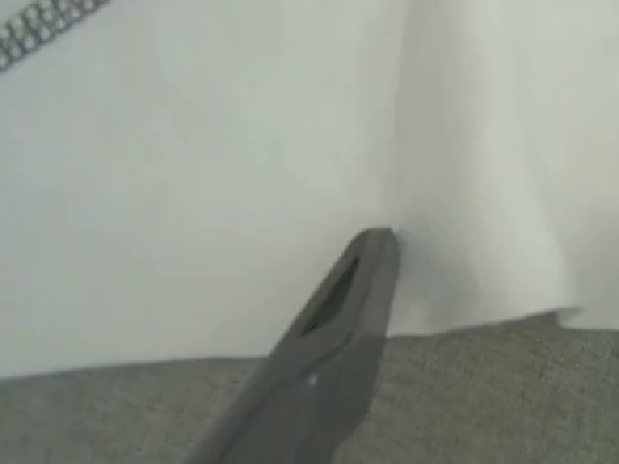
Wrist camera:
> How far off is the spot at pixel (167, 102) from whoever took this picture?
It's roughly 113 millimeters from the lens.
> the depth at the spot at pixel (152, 131)?
It's roughly 113 millimeters from the lens.
> The spot at pixel (424, 98): less than 80 millimeters from camera?
No.
> I'd like the distance from the camera to the spot at pixel (492, 253).
Depth: 95 millimeters.
> From the camera, how far is the spot at pixel (547, 410)?
Roughly 101 millimeters.
> Estimate the camera's range to the spot at pixel (374, 37).
Close to 105 millimeters.
